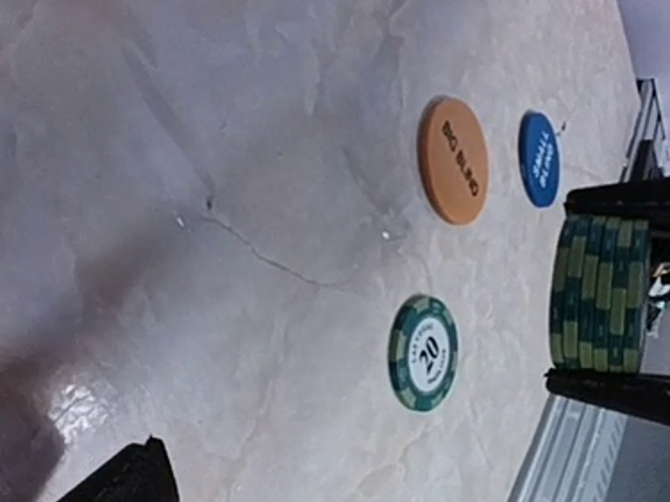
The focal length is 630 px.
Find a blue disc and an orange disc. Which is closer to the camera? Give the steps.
Blue disc: pixel (538, 150), depth ≈ 31.8 cm
Orange disc: pixel (451, 140), depth ≈ 23.8 cm
Comparison: 23.8 < 31.8
Closer: orange disc
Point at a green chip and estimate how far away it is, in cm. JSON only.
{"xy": [424, 336], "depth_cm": 21.0}
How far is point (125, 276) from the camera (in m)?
0.119
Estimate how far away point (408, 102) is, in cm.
22.1
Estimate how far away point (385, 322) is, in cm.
19.6
